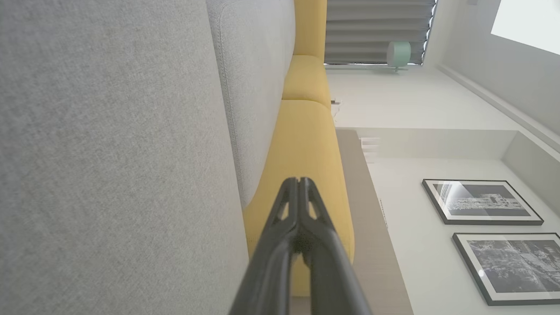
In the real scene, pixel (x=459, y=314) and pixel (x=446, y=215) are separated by 0.63m, point to point.
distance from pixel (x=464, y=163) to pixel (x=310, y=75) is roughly 1.46m
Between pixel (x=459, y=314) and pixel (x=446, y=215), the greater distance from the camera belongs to pixel (x=446, y=215).
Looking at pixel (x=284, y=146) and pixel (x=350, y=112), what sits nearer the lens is pixel (x=284, y=146).
